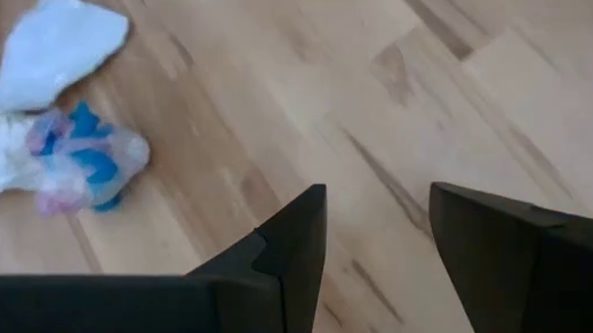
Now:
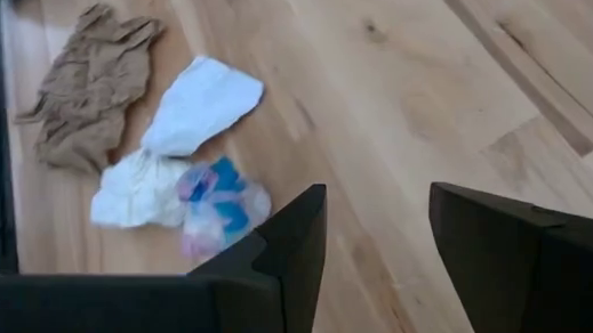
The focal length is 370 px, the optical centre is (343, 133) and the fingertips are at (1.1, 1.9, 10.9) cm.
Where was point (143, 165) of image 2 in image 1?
out of view
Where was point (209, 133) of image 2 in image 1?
[69, 81]
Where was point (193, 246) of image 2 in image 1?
[52, 203]
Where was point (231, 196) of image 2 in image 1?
[91, 143]
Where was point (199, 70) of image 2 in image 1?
[48, 8]
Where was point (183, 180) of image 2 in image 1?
[31, 133]
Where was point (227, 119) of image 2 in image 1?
[89, 62]
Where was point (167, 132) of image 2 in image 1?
[16, 84]
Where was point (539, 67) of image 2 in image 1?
out of view
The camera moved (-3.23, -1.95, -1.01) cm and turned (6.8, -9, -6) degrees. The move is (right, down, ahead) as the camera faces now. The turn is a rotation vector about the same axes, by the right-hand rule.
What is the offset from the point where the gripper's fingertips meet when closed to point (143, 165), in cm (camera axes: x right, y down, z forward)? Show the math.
Same point in image 1: out of view, so can't triangulate
Estimated depth ≈ 25.2 cm
Right of the camera = (x - centre x) × depth / focal length = (143 - 343) × 25.2 / 370 = -13.6 cm
Down from the camera = (y - centre y) × depth / focal length = (165 - 133) × 25.2 / 370 = 2.2 cm
Offset = (right, down, depth) - fingertips = (-13.6, 2.2, 25.2) - (1.1, 1.9, 10.9) = (-14.7, 0.3, 14.3) cm
Is that point where the fingertips would close? no
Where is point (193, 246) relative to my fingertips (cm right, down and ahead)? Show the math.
Same point in image 1: (52, 203)
Lens distortion: small
Without the rotation = (52, 203) rotated by (-6.8, 9, 6) degrees = (124, 214)
Disparity in x = 124 - 193 = -69 px
Pixels from centre = 124 - 343 = -219 px
Depth = (focal length × move right - pixels from centre × move ahead) / disparity = (370 × (-3.23) - (-219) × (-1.01)) / (-69) = (-1195.1 - 221.19) / (-69) = -1416.29 / (-69) = 20.5 cm
Right of the camera = (x - centre x) × depth / focal length = (193 - 343) × 20.5 / 370 = -8.3 cm
Down from the camera = (y - centre y) × depth / focal length = (246 - 133) × 20.5 / 370 = 6.3 cm
Offset = (right, down, depth) - fingertips = (-8.3, 6.3, 20.5) - (1.1, 1.9, 10.9) = (-9.4, 4.4, 9.6) cm
Is that point where the fingertips would close? no
